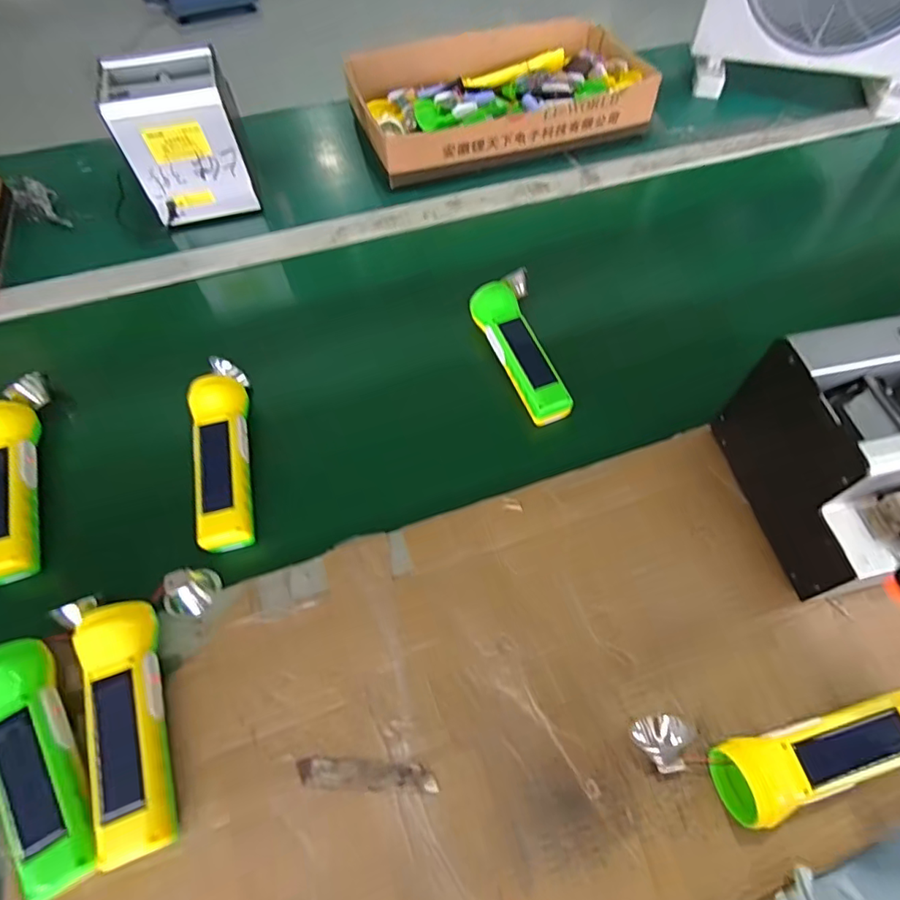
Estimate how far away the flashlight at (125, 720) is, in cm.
37.9
